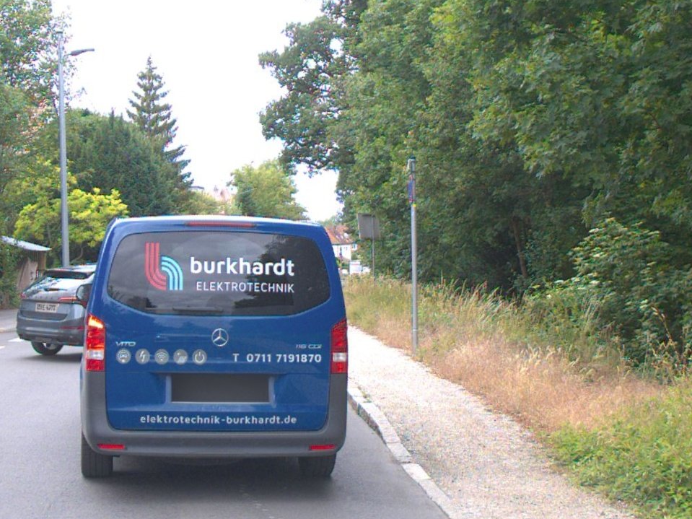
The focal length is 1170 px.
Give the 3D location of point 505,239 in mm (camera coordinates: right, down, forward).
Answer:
(3732, -457, 27914)

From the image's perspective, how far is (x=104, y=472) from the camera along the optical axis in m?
8.15

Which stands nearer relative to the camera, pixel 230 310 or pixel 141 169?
pixel 230 310

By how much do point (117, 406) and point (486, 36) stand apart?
8849mm

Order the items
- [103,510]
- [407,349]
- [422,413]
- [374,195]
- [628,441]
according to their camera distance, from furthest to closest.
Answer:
[374,195] → [407,349] → [422,413] → [628,441] → [103,510]

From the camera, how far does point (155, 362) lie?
7.52 m

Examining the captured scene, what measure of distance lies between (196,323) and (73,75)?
99.2ft

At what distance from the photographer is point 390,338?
68.5 feet

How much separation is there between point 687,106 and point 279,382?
686 centimetres

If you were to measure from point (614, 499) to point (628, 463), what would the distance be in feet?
2.23

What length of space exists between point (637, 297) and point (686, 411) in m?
11.4

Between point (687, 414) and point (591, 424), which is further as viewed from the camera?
point (591, 424)

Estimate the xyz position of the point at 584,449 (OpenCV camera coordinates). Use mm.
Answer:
(1817, 1391, 9143)

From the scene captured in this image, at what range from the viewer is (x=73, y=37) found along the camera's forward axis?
117 ft

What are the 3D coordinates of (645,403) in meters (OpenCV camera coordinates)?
(2.26, 1.04, 9.06)

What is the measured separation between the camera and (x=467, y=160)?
23.2m

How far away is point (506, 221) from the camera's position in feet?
83.1

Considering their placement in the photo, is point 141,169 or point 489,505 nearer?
point 489,505

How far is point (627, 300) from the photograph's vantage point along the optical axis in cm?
1969

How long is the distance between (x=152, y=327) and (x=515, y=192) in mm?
15978

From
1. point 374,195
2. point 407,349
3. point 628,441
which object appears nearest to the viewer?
point 628,441

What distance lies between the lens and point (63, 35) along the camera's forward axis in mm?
32558

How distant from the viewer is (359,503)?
305 inches
